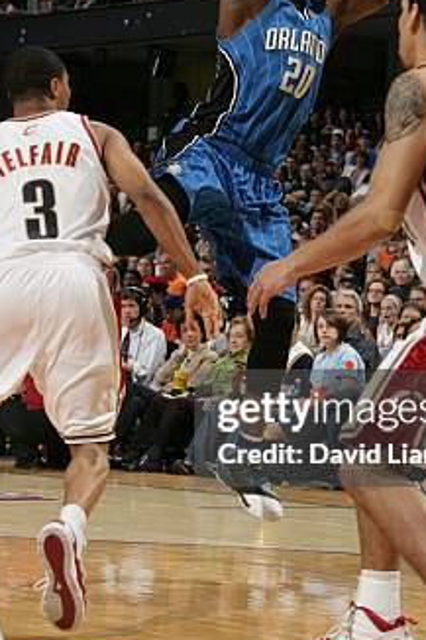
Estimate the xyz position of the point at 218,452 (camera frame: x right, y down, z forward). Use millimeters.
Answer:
(45, 975, 13063)

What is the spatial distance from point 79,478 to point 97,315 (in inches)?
20.8

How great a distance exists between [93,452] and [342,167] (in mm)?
14400

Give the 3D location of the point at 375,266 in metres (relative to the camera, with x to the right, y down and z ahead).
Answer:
(1.35, -0.45, 14.57)

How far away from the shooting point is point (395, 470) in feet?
14.9

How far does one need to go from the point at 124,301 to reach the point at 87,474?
895cm

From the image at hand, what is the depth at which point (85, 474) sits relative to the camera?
575cm

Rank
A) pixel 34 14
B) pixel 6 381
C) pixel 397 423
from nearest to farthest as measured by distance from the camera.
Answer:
pixel 397 423 < pixel 6 381 < pixel 34 14

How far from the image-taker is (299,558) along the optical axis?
830 centimetres

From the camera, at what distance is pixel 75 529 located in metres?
5.39

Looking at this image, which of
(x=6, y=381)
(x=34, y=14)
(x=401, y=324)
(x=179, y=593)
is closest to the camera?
(x=6, y=381)

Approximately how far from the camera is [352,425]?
466 cm

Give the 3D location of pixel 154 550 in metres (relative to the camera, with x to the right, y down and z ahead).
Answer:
(-0.28, 1.10, 8.46)

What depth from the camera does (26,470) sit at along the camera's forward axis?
14488mm

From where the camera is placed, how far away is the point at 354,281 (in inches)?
641

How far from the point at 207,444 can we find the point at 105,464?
7.82 metres

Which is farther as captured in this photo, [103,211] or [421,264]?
[103,211]

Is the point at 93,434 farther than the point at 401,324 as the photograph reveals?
No

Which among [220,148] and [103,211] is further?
[220,148]

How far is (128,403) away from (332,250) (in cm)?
992

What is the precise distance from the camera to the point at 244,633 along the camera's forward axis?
584cm

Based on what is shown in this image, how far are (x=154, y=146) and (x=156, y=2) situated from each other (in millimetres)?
2115

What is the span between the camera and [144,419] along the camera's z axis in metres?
14.4
